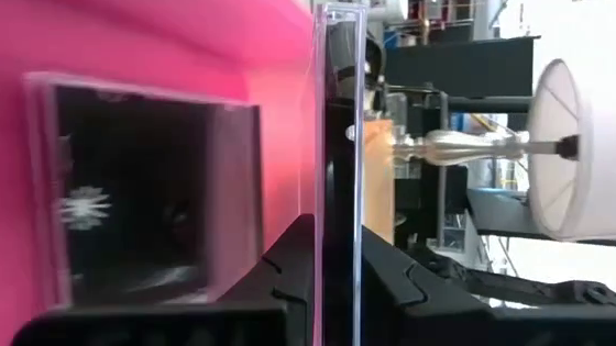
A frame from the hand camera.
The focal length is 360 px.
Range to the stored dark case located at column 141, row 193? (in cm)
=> 14.0
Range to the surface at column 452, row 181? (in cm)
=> 130.0
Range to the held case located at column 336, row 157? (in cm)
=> 7.4
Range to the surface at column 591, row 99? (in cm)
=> 42.8
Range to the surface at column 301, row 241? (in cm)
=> 8.6
